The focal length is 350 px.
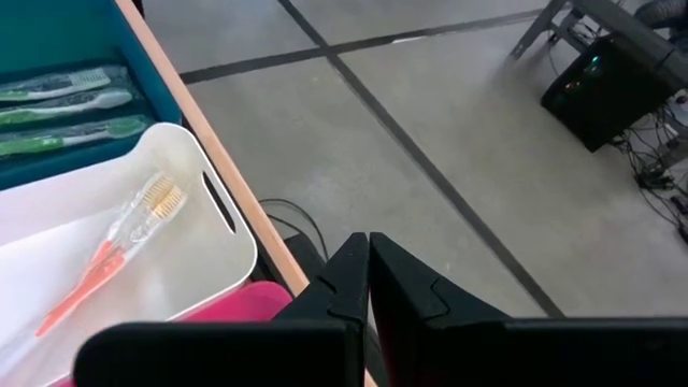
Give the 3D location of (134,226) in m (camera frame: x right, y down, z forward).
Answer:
(-0.152, 0.025, 0.254)

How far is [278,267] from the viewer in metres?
0.294

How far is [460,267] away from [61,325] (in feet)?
4.515

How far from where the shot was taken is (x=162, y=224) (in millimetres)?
262

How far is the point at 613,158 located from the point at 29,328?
2.762m

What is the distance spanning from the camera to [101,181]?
26.1 centimetres

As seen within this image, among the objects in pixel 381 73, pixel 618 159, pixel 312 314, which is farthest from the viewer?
pixel 618 159

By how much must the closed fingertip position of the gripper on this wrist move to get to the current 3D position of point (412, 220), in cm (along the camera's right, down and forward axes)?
(28.0, 10.0, 136.2)

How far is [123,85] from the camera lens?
1.132 ft

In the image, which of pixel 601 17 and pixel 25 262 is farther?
pixel 601 17

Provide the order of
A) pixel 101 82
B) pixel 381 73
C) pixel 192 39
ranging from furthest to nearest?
pixel 381 73 > pixel 192 39 > pixel 101 82

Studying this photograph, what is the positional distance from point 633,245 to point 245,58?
2.195 metres

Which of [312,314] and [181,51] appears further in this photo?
[181,51]

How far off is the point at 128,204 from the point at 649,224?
2.517m

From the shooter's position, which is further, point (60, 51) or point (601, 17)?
point (601, 17)

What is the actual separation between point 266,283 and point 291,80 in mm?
1634

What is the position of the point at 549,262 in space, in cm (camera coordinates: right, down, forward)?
(93.4, 31.7, 157.0)

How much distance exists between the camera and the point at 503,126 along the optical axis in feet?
6.705

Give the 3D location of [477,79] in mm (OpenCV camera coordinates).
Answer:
(868, -729, 2245)

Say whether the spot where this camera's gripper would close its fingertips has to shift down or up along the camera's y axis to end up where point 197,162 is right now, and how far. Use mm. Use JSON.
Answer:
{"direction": "up", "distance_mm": 41}

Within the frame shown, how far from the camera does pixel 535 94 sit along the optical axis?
235.2 centimetres

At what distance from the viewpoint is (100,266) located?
230mm

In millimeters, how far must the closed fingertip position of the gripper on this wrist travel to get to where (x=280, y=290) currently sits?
144

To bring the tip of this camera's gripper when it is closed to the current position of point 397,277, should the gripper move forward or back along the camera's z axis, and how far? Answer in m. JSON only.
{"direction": "back", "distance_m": 0.034}

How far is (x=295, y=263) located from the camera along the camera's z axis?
0.305m

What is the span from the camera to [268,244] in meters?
0.303

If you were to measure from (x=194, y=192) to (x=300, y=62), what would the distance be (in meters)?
1.685
